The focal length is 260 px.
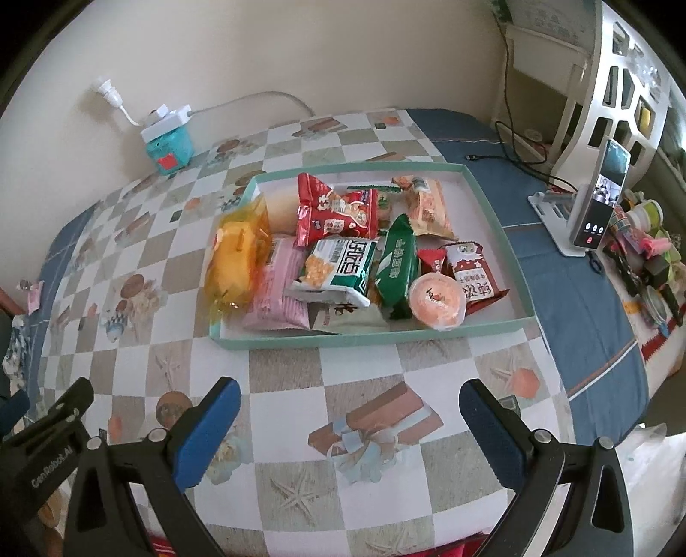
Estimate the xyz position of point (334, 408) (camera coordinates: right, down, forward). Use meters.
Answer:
(-0.010, 0.085, 0.199)

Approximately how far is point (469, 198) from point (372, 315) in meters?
0.218

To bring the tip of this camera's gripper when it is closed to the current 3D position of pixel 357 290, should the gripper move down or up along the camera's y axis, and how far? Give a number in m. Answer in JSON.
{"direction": "up", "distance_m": 0.045}

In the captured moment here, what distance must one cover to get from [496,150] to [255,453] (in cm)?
57.4

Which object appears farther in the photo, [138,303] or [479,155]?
[479,155]

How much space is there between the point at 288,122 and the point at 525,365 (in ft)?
1.874

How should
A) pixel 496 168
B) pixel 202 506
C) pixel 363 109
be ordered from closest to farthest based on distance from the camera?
pixel 202 506 < pixel 496 168 < pixel 363 109

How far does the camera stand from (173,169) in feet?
1.361

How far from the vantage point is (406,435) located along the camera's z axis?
182 millimetres

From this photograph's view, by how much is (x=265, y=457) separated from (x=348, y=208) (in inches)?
8.76

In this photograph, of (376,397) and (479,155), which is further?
(479,155)

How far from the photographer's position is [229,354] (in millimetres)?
227

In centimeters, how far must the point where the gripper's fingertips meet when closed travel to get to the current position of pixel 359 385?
8.5

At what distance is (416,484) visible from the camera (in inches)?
6.31

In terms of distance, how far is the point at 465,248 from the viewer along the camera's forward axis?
232 mm

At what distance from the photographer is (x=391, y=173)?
1.039 feet

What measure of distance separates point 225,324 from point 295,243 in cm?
9.9

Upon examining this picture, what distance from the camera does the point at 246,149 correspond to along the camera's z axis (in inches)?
16.24

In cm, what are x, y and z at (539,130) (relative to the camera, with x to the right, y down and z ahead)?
(53.0, -47.5, 46.5)

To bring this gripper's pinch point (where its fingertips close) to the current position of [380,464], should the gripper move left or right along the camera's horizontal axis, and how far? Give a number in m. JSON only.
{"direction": "right", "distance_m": 0.024}

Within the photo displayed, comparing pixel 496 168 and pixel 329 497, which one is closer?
pixel 329 497

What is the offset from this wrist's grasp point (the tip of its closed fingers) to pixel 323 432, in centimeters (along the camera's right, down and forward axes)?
(-2.0, 6.6, 5.9)

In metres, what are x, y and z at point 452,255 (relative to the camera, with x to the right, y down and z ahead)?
(0.098, -0.044, 0.230)

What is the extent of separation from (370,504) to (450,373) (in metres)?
0.126

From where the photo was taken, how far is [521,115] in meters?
0.432

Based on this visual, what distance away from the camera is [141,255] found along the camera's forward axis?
305 mm

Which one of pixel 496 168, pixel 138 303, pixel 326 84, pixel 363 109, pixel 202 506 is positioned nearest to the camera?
pixel 202 506
